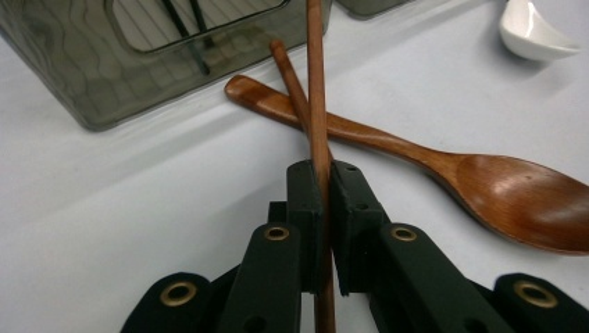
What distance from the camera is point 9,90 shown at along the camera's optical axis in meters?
0.15

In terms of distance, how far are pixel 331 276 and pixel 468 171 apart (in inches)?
3.46

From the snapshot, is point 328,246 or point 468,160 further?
point 468,160

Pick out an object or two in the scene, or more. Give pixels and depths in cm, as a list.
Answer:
- wooden spoon [500, 199]: 13.0 cm
- brown wooden chopstick [316, 97]: 11.2 cm

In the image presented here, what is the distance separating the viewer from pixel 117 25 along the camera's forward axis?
0.374 feet

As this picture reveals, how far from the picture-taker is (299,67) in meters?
0.18

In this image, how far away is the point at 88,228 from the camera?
0.12 metres

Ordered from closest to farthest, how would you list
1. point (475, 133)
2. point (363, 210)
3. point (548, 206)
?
point (363, 210) → point (548, 206) → point (475, 133)

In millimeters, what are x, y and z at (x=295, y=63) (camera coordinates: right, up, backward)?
(0, 62, -180)

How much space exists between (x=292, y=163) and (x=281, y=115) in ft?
0.09

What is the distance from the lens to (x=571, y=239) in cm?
11.9

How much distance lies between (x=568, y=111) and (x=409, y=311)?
0.19 metres

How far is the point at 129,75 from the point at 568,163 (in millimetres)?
220

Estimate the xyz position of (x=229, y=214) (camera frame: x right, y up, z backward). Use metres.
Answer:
(-0.028, -0.021, -0.129)

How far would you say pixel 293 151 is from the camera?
148 millimetres

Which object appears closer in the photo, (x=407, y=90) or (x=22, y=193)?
(x=22, y=193)

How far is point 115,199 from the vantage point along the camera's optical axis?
13.0cm

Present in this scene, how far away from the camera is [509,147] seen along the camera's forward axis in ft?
0.52
